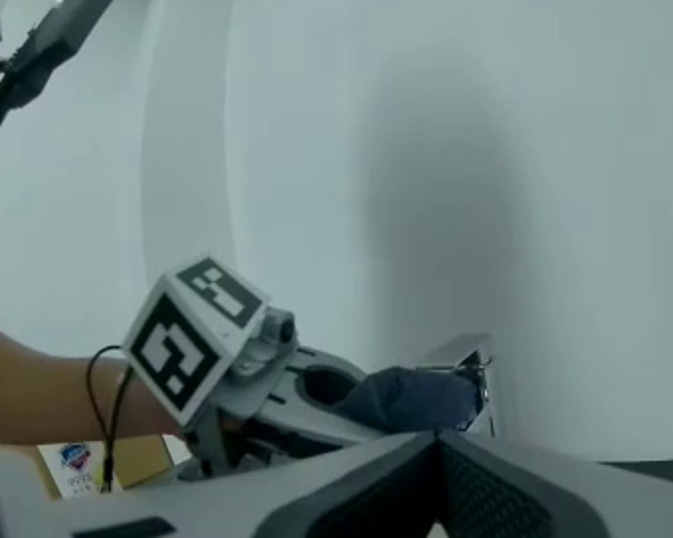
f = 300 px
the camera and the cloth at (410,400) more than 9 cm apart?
yep
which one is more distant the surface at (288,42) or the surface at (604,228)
the surface at (288,42)
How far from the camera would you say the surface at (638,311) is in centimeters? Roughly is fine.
20 cm
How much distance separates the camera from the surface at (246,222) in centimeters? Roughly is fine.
69 cm
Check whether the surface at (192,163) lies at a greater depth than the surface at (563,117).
yep
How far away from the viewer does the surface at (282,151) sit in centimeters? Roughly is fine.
59 cm
